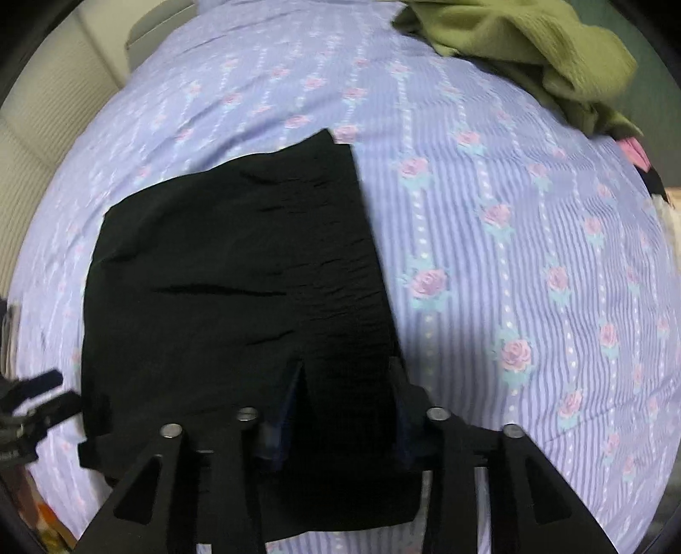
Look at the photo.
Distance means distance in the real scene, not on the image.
what is distance between the spot at pixel (414, 252) and the spot at pixel (247, 125)
Tell me briefly.
The distance is about 0.208 meters.
How much distance separates the camera from the spot at pixel (344, 346)? Tell me briefly.
0.131 meters or so.
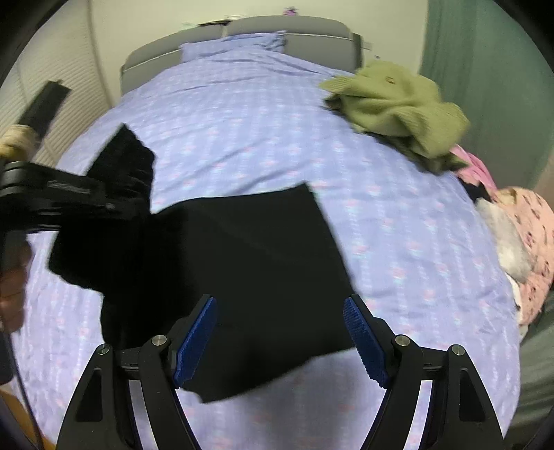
what is distance between the spot at pixel (291, 109) and the spot at pixel (193, 75)
Tell me briefly.
The distance is about 0.714 meters.
How much distance separates the camera from the spot at pixel (362, 407)? Tell me briefly.
0.179 meters or so.
